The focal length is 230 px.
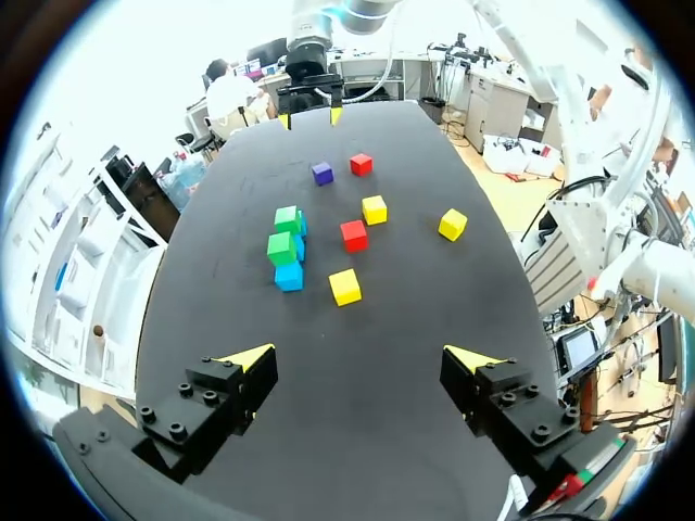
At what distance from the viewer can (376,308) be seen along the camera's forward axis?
288 millimetres

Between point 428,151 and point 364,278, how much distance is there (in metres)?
0.353

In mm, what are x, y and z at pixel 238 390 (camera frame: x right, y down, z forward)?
(-42, 44, 64)

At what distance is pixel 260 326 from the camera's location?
0.288m

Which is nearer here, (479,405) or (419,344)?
(479,405)

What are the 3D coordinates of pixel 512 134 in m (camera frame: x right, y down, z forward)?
(1.404, -1.203, 1.469)

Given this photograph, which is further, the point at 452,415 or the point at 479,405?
the point at 452,415

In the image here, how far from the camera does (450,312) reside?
275 mm

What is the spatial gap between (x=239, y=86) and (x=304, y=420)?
7.467 feet

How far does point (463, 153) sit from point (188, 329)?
2233mm

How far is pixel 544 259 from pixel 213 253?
82.5 cm

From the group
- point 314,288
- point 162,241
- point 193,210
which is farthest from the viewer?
point 162,241

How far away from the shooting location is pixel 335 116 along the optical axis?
0.371 metres

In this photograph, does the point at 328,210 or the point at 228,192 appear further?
the point at 228,192

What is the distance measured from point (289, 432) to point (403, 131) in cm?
66.1

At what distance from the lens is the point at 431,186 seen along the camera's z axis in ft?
1.303

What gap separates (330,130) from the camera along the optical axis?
1.810ft

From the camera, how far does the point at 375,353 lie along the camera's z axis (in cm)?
25.9

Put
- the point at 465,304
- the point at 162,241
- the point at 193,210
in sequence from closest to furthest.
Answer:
1. the point at 465,304
2. the point at 193,210
3. the point at 162,241

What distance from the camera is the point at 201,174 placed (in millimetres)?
1613

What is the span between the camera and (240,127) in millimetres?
1533

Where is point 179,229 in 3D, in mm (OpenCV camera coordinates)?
(-420, -86, 415)

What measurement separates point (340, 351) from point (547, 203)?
1.963 ft
